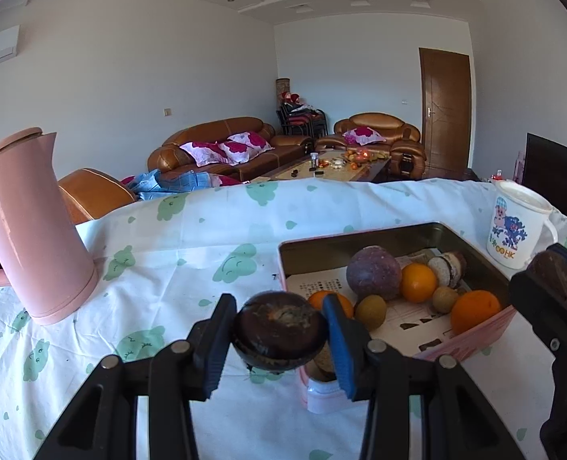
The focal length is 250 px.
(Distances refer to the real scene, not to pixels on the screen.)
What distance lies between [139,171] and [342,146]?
8.489 feet

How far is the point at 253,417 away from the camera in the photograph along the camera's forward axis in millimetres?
128

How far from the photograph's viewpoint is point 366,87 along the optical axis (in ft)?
11.47

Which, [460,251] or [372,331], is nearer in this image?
[372,331]

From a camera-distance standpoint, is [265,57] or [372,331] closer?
[372,331]

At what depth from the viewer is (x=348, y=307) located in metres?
0.18

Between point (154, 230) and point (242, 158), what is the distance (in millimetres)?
2338

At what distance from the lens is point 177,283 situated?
26.1 cm

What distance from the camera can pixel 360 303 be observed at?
19.1cm

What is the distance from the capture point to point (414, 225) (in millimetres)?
250

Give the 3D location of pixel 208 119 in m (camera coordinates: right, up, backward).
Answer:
(-0.995, 1.485, -2.942)

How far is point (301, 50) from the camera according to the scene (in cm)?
362.6

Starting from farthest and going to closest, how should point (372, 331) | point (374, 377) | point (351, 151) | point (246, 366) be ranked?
point (351, 151)
point (372, 331)
point (246, 366)
point (374, 377)

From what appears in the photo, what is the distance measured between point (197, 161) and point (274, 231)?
6.955 feet

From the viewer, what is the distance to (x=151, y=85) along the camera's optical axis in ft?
6.88

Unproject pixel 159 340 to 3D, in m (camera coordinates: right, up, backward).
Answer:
(-0.113, -0.100, -0.188)

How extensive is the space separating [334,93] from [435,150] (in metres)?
2.00

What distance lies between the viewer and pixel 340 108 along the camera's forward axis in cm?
385.7

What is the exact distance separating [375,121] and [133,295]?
12.878 feet

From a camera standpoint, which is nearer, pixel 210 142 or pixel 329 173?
pixel 329 173

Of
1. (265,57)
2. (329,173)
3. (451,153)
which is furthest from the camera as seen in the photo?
(265,57)

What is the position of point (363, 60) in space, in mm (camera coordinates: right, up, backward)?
(1376, 2898, -3283)

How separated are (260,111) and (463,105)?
3.52m
